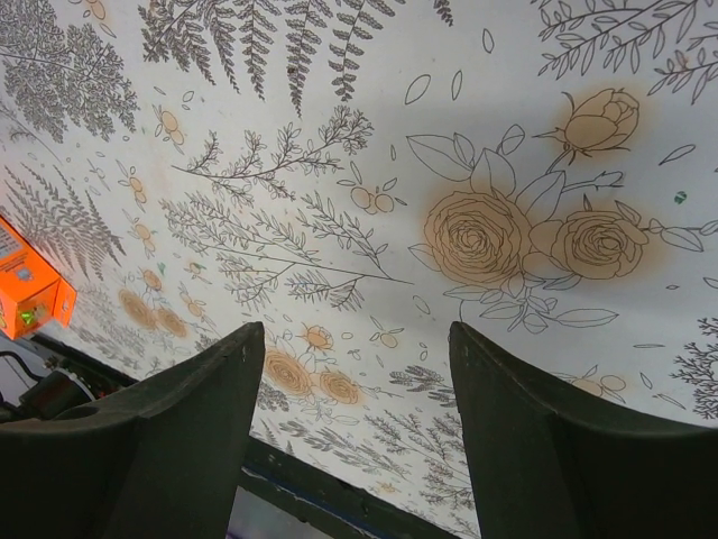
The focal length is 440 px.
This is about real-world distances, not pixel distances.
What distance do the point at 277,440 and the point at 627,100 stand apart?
0.331 meters

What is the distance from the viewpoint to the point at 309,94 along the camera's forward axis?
0.539ft

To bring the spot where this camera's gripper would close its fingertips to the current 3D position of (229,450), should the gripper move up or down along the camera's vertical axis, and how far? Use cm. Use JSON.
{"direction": "down", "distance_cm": 2.5}

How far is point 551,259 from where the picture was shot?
15.4 cm

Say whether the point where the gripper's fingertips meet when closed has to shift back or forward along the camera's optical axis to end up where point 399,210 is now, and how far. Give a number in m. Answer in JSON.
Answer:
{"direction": "forward", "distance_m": 0.024}

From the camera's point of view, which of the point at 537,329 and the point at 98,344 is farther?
the point at 98,344

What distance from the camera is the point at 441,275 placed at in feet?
0.595

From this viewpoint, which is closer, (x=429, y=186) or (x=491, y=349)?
(x=491, y=349)

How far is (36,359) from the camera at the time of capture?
2.000ft

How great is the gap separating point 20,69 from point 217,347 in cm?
24.1

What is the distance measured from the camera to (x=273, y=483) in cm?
41.6

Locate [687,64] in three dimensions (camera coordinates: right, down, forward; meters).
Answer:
(0.081, -0.052, 0.108)

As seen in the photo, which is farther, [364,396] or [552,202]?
[364,396]

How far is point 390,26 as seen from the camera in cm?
13.6

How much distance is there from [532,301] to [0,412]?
557 mm

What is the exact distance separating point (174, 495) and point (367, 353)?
16.1cm

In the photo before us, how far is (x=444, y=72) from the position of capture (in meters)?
0.136

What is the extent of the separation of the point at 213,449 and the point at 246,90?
13.9 cm

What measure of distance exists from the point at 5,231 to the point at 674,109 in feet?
1.538

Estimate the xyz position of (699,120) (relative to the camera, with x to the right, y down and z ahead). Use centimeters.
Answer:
(8.8, -4.0, 11.2)

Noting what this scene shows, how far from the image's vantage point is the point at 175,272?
0.940ft

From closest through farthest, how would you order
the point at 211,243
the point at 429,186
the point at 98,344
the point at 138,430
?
the point at 138,430 → the point at 429,186 → the point at 211,243 → the point at 98,344

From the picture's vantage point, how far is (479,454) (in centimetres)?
11.0

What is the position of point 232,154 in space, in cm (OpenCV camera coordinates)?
(-5.8, -5.5, 20.1)

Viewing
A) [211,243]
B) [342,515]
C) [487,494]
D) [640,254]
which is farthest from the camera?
[342,515]

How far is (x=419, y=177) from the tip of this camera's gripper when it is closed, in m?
0.060

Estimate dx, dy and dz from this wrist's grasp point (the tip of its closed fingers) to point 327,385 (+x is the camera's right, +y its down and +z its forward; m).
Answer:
(-0.019, 0.049, 0.123)
